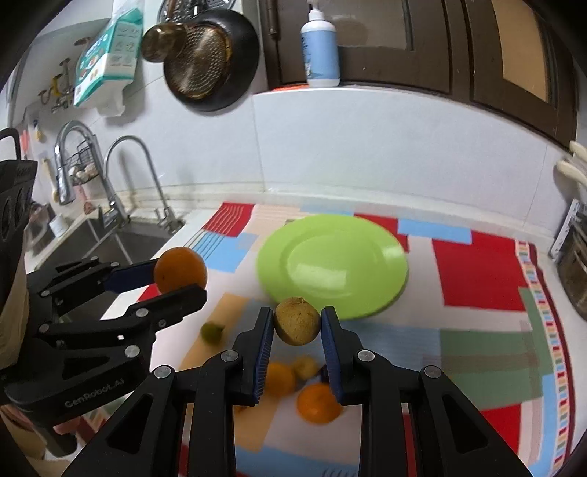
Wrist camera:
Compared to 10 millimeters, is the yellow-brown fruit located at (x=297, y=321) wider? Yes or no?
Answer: yes
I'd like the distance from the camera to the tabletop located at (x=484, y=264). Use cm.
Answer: roughly 29.6 centimeters
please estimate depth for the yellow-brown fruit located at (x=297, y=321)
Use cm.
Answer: roughly 10.9 centimeters
